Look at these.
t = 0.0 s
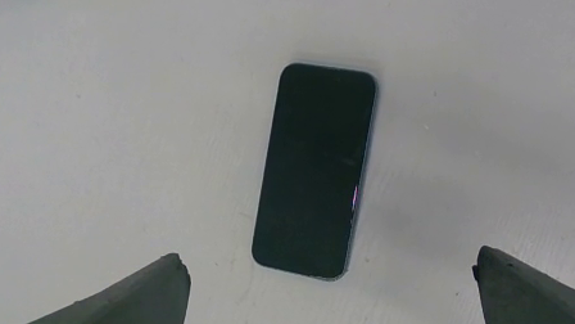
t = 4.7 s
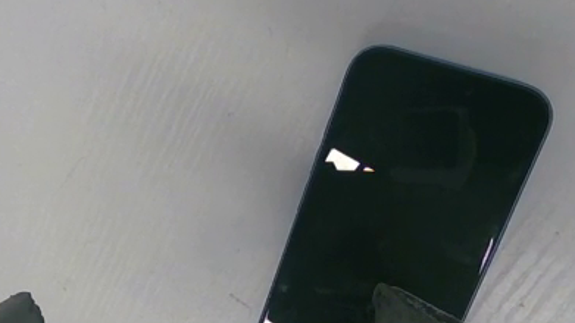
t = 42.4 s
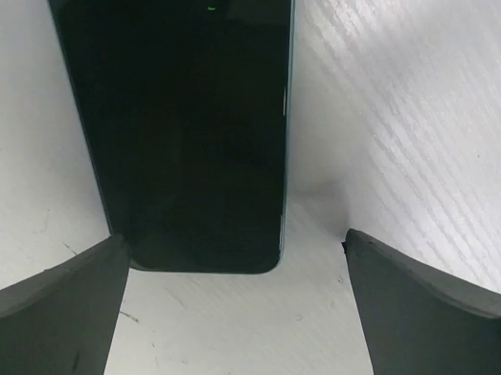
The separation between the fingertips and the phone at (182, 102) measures 57 mm.
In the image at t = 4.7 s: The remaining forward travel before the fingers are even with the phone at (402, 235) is 53 mm.
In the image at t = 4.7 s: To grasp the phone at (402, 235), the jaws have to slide right.
